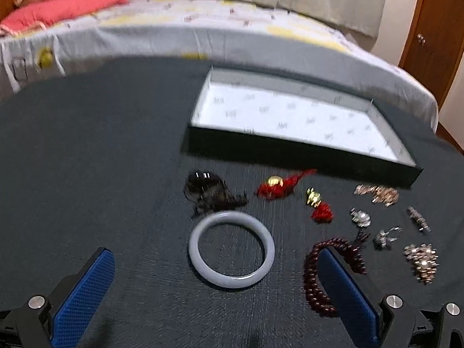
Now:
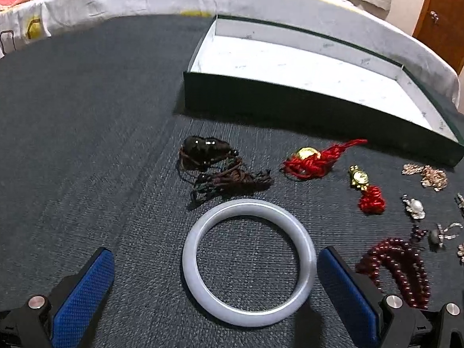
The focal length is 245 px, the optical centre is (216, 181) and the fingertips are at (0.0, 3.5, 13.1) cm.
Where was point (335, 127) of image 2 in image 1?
[300, 160]
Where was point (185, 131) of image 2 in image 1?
[188, 166]
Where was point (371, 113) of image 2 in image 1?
[326, 149]
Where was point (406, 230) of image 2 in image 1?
[352, 234]
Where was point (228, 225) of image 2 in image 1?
[217, 228]
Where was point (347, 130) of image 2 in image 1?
[310, 162]
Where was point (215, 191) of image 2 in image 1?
[209, 207]
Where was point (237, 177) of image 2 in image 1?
[224, 198]
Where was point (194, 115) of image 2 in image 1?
[195, 154]
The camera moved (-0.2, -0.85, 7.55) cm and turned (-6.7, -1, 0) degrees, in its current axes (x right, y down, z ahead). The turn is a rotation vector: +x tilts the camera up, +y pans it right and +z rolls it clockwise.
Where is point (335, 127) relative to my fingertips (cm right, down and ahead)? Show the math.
In image 1: (300, 160)
Lens distortion: too large to triangulate
Depth ≈ 18.6 cm
Right of the camera ≈ 10.1 cm
Down from the camera ≈ -4.6 cm
From the fingertips = (right, down, depth) - fingertips = (10.1, -4.6, 18.6) - (0.0, 3.5, 13.1) = (10.1, -8.1, 5.5) cm
Between the fingers? no
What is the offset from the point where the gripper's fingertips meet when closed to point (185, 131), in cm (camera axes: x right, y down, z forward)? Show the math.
In image 1: (188, 166)
Lens distortion: small
Without the rotation = (188, 166) rotated by (6.7, 1, 0) degrees = (192, 137)
Disparity in x = 192 - 185 = 7 px, too small to triangulate
Depth ≈ 17.7 cm
Right of the camera = (x - centre x) · depth / focal length = (185 - 216) · 17.7 / 245 = -2.2 cm
Down from the camera = (y - centre y) · depth / focal length = (131 - 181) · 17.7 / 245 = -3.6 cm
From the fingertips = (right, down, depth) - fingertips = (-2.2, -3.6, 17.7) - (0.0, 3.5, 13.1) = (-2.2, -7.1, 4.6) cm
Between the fingers? no
